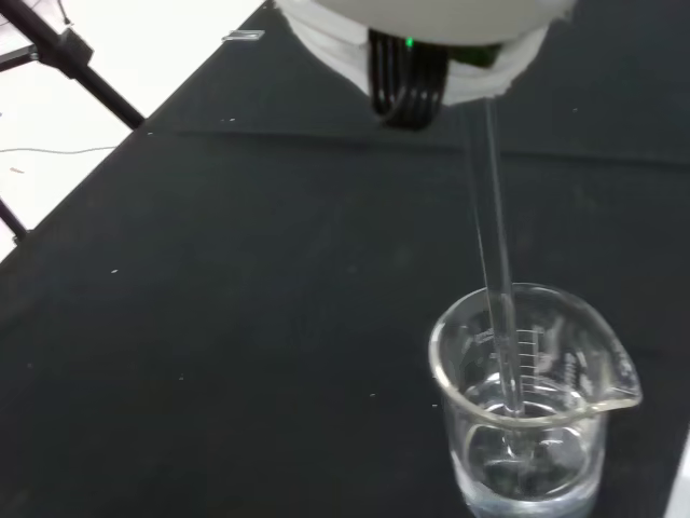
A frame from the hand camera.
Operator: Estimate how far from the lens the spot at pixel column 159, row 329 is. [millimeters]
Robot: Maybe 435mm.
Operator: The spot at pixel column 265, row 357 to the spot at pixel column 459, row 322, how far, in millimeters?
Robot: Best guess: 165mm.
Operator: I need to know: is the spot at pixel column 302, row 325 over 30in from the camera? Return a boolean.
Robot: False
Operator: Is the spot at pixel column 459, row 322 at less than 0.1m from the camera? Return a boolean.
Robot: False
